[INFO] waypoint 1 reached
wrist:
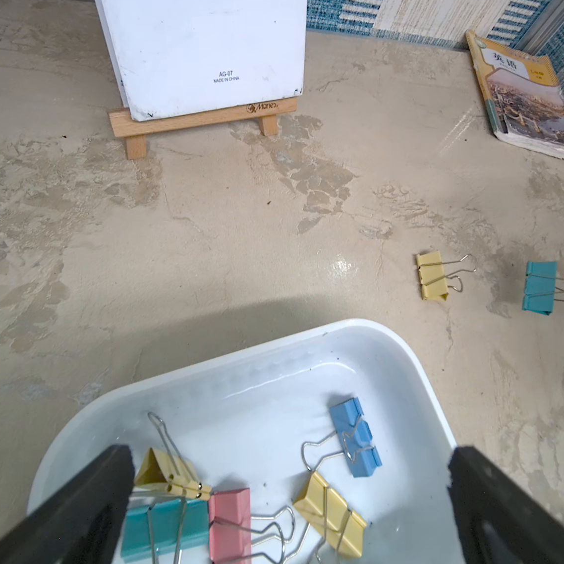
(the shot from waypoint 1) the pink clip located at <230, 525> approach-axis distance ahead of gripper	6.2 centimetres.
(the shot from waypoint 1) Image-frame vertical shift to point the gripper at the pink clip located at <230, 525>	Down.
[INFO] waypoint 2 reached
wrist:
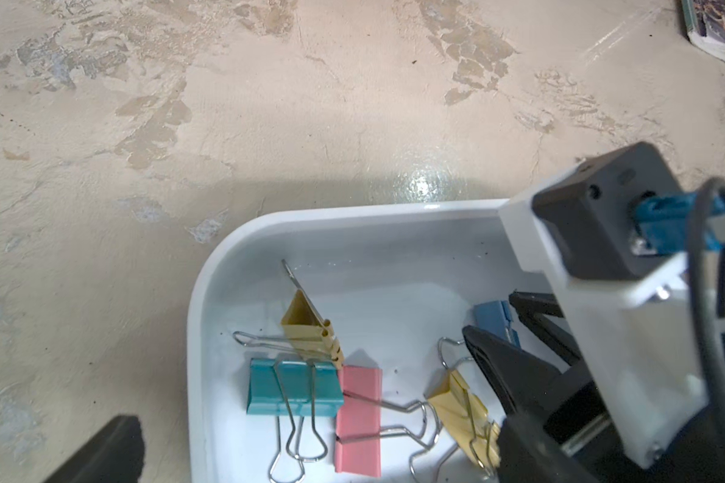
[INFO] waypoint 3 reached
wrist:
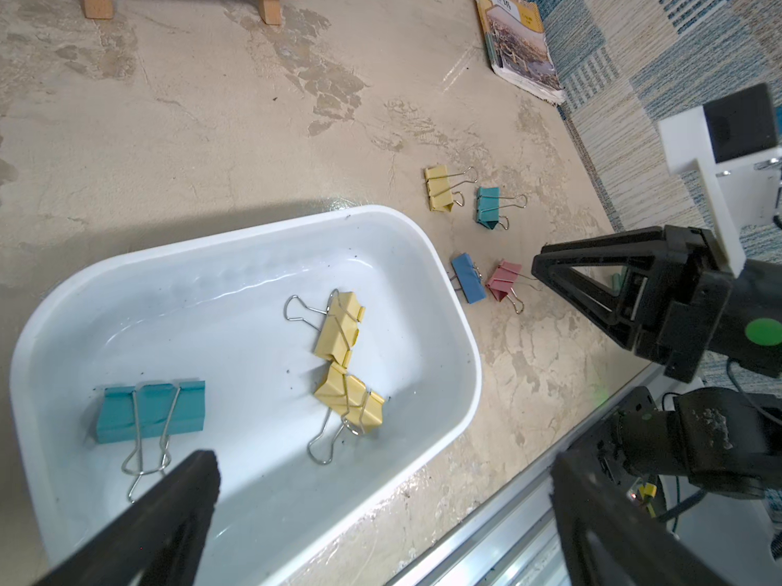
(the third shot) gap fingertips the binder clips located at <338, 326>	17.9 centimetres.
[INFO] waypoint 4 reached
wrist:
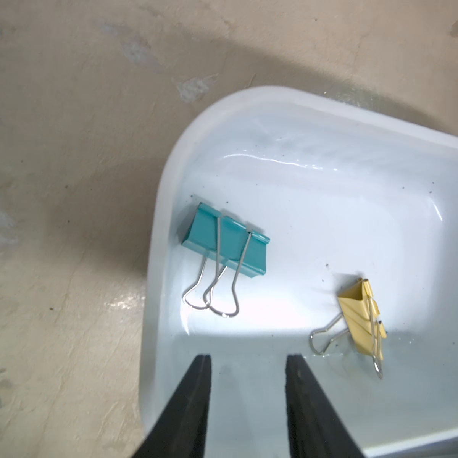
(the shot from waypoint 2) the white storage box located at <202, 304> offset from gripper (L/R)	5.2 centimetres left.
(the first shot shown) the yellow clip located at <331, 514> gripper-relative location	2.6 centimetres right, 15.8 centimetres down, 7.3 centimetres forward.
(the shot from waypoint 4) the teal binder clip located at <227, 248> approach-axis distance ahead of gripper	6.6 centimetres.
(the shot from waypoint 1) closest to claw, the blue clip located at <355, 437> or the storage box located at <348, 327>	The storage box.
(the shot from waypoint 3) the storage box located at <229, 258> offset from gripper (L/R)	9.6 centimetres left.
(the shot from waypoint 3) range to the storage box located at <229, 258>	21.3 centimetres.
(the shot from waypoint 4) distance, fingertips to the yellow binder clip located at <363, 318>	12.7 centimetres.
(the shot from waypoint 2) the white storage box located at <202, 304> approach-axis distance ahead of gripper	7.7 centimetres.
